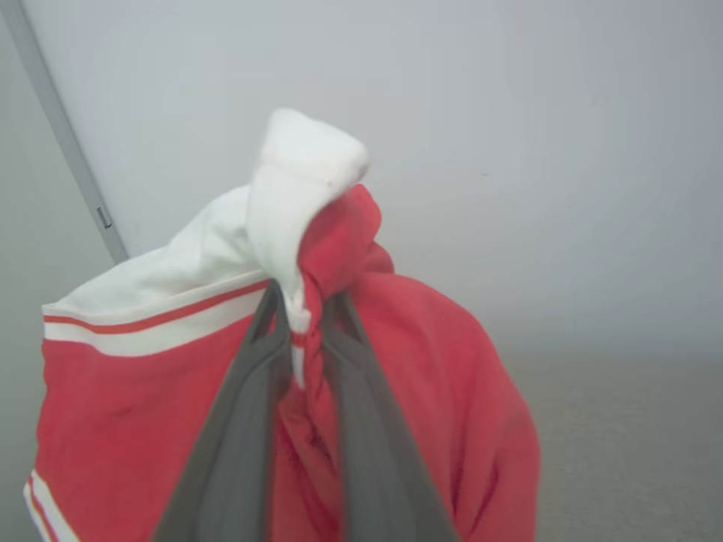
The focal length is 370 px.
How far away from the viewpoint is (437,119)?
1.439ft

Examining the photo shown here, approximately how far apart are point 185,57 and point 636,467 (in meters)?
0.62

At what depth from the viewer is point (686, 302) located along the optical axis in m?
0.54

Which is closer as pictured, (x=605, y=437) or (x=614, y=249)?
(x=605, y=437)

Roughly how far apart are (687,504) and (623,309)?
1.015 ft

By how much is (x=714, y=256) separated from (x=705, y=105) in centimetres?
20.0

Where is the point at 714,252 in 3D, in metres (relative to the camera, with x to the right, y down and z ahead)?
(0.445, -0.023, 0.492)

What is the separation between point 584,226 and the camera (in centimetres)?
49.2

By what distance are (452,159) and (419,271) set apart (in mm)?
169

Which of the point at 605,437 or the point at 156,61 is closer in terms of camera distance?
the point at 605,437

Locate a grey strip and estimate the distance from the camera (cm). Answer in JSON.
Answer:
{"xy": [60, 129], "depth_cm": 42.3}

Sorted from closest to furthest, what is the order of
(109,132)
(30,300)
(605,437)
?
(605,437)
(30,300)
(109,132)

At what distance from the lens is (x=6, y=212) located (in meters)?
0.39

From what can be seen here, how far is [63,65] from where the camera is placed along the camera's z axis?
43.0cm

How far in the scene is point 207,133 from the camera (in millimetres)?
472

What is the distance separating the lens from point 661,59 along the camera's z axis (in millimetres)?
385

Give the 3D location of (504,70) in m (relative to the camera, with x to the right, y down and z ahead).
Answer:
(0.154, -0.217, 0.405)

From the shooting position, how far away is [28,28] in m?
0.39
